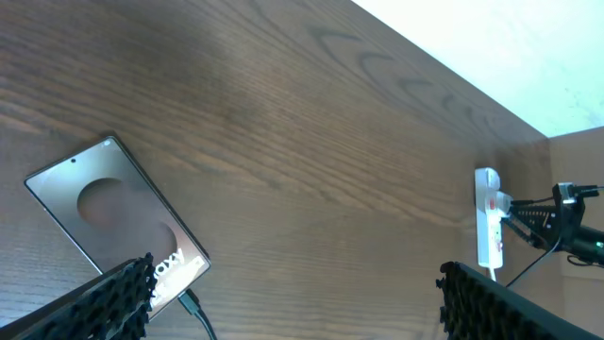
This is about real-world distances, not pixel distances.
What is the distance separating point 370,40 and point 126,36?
1.262ft

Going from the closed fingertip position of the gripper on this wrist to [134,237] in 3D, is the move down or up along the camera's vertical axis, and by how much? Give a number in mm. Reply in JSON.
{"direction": "down", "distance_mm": 29}

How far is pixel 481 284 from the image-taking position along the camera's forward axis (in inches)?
3.04

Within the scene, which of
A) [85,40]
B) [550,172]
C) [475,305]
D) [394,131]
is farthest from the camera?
[550,172]

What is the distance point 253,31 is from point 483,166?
588 mm

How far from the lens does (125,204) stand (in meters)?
0.285

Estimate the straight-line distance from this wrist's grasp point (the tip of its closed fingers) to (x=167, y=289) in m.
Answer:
0.251

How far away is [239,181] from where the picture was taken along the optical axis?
361 mm

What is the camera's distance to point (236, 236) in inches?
13.74

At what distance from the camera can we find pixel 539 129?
917 millimetres

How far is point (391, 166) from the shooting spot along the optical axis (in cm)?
51.7

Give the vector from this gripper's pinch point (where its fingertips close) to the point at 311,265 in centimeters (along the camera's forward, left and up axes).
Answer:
(30.5, -1.0, -9.0)

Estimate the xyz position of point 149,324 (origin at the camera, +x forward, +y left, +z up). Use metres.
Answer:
(0.289, 0.147, -0.146)

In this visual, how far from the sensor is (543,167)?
90.4 cm

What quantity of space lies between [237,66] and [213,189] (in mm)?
157

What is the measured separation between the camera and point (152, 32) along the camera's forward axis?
13.03 inches

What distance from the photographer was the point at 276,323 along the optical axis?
36.0 centimetres

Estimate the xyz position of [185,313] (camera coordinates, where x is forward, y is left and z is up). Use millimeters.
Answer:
(308, 120, -144)

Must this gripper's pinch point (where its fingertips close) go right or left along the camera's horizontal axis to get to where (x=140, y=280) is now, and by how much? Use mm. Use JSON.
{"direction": "left", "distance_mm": 46}

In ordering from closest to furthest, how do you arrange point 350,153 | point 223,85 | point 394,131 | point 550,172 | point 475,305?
point 475,305 → point 223,85 → point 350,153 → point 394,131 → point 550,172

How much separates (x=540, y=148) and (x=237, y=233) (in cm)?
97.5

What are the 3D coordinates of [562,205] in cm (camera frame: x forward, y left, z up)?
(53.8, -45.8, -6.1)

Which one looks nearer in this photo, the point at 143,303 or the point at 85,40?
the point at 143,303

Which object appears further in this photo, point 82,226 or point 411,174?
point 411,174

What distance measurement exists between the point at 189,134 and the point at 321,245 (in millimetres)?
218

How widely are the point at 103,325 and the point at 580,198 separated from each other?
719 mm

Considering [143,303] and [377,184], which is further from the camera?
[377,184]
